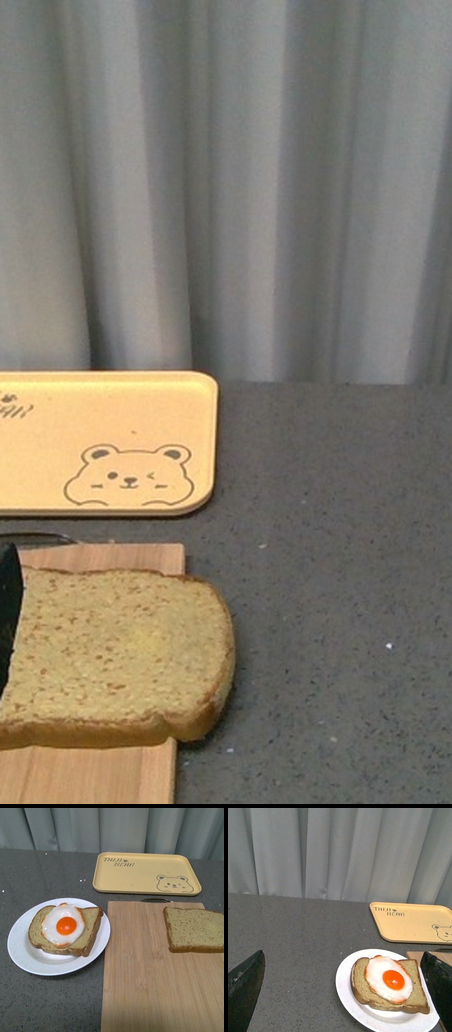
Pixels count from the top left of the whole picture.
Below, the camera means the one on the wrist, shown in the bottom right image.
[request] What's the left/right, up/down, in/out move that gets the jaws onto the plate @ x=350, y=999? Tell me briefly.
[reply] 4.0 centimeters to the right, 23.2 centimeters down and 15.1 centimeters forward.
